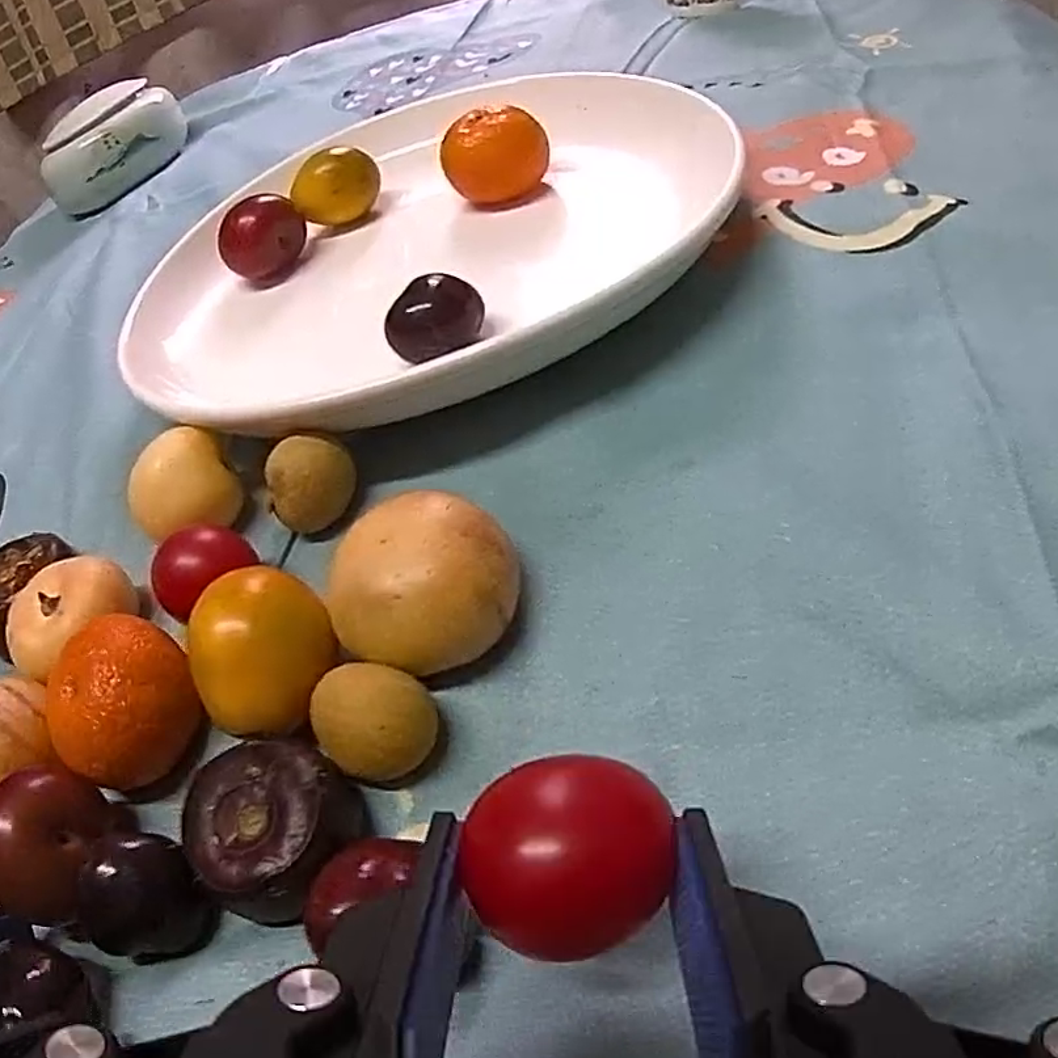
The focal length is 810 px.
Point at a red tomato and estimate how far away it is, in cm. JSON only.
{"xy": [567, 843], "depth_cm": 10.5}
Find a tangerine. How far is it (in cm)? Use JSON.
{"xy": [122, 702], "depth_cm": 17.3}
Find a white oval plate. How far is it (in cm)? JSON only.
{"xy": [646, 163], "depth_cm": 29.3}
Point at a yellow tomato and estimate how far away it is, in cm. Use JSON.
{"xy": [260, 643], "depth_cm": 17.1}
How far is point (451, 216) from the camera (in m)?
0.312
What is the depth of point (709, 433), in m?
0.212
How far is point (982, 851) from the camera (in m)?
0.133
